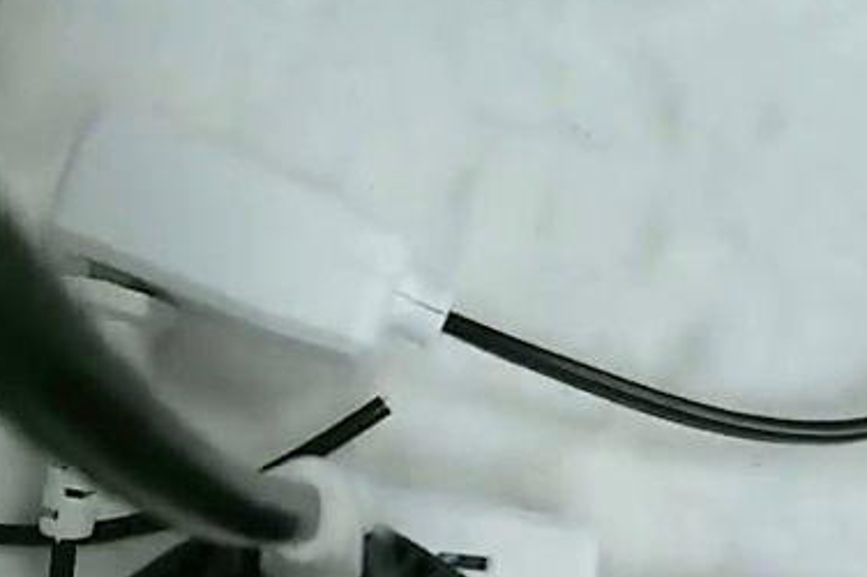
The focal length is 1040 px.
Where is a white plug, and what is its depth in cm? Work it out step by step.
Position in the image: (231, 238)
Edge pixels: (69, 166), (437, 331)
Size in pixels = √((437 - 69)² + (331 - 166)²) = 403 px
True size ≈ 5.4 cm
Distance = focal length × true size / size in pixels = 1040 × 5.4 / 403 = 13.9 cm
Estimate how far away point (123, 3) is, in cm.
17.4
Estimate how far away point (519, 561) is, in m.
0.15
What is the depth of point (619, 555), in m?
0.15
